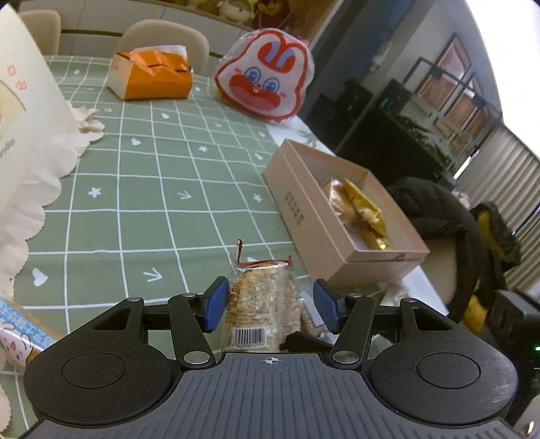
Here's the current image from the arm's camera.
### How much distance separates the camera from the rice cracker pack at (262, 304)? No need to be exact. Reply in plain English.
14 cm from the camera.

### Depth to the point at (157, 294), please. No need to be exact. Reply in plain English.
It's 18 cm away.

### Compare the depth of the point at (354, 220) and the point at (192, 174). Which is farther? Reply in plain English.
The more distant is the point at (354, 220).

### Let me know the depth of the point at (198, 135). No need to be exact. Reply in plain English.
Somewhere near 37 cm.

### Say the depth of the point at (260, 42). No need to be exact. Reply in plain English.
About 44 cm.

